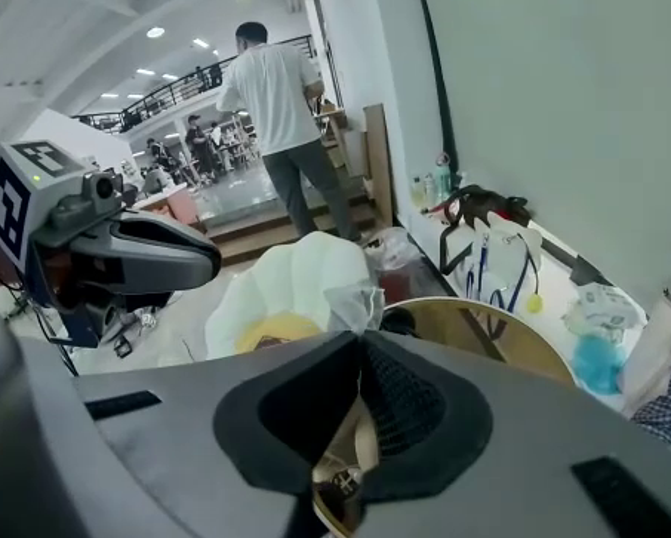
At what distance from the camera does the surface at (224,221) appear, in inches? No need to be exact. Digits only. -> 98
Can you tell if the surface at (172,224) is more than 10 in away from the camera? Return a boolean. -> false
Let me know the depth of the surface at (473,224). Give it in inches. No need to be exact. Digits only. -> 35
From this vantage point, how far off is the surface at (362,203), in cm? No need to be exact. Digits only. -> 217
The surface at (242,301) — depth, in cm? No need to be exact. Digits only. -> 112
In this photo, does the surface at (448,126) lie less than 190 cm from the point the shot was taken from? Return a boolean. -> true
